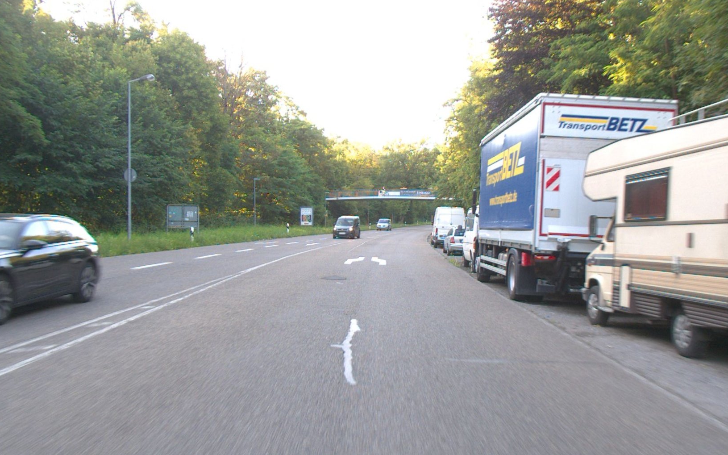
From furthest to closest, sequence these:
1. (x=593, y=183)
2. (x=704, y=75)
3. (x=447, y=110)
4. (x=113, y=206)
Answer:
1. (x=447, y=110)
2. (x=113, y=206)
3. (x=704, y=75)
4. (x=593, y=183)

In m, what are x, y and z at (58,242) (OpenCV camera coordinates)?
(-4.72, 0.22, 11.25)

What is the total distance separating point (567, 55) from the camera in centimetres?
2336

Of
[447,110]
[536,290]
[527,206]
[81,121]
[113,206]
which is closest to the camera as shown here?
[527,206]

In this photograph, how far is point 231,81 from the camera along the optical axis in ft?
239

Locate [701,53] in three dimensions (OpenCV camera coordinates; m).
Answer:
(7.93, -3.90, 16.69)

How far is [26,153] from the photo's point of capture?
113 ft

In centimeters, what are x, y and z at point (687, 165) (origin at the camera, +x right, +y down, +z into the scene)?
(398, -73, 877)

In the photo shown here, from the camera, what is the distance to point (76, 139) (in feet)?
123

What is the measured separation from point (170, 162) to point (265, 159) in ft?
97.0

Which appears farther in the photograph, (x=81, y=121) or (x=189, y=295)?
(x=81, y=121)

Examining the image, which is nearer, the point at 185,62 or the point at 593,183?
the point at 593,183

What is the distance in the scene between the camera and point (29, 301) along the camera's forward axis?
418 inches

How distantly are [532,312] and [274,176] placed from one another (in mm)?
66298

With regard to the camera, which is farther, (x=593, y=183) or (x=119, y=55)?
(x=119, y=55)

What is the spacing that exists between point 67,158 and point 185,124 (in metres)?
20.6

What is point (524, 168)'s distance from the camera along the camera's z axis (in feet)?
48.6

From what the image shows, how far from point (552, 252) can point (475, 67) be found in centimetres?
3520

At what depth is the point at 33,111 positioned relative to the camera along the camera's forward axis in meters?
35.1

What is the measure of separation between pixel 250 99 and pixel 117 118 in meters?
32.4

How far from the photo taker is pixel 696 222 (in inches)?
333

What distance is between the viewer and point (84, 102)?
38.2 metres

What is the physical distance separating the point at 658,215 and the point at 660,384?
3.06 meters
